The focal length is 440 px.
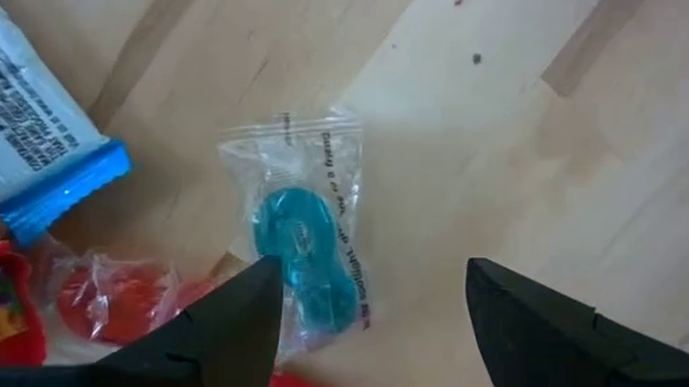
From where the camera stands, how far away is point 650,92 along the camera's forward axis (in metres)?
0.139

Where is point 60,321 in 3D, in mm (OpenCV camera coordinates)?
(-74, 33, 111)

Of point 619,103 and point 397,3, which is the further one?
point 619,103

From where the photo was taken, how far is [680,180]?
149mm

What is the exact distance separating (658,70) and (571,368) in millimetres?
115

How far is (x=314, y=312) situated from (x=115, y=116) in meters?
0.075

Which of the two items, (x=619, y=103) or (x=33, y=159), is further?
(x=619, y=103)

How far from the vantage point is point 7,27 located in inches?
3.68

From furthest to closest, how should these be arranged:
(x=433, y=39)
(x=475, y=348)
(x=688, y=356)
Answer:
(x=475, y=348)
(x=433, y=39)
(x=688, y=356)

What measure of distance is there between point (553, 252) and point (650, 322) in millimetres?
55

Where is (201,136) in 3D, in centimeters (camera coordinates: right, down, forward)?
(-3.8, -1.5, 11.6)

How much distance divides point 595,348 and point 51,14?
5.15 inches

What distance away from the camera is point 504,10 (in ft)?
0.405

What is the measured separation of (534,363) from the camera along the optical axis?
77mm

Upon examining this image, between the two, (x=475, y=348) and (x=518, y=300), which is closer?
(x=518, y=300)

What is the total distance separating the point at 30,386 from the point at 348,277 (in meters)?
0.098

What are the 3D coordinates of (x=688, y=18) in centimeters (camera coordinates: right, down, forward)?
(10.5, -5.4, 13.5)

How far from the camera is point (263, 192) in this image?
122 millimetres

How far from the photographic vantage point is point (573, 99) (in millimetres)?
134

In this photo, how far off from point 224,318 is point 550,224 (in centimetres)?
11.4

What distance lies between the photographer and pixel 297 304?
12.3cm

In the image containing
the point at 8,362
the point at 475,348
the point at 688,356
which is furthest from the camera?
the point at 475,348

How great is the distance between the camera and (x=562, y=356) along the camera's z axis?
69mm
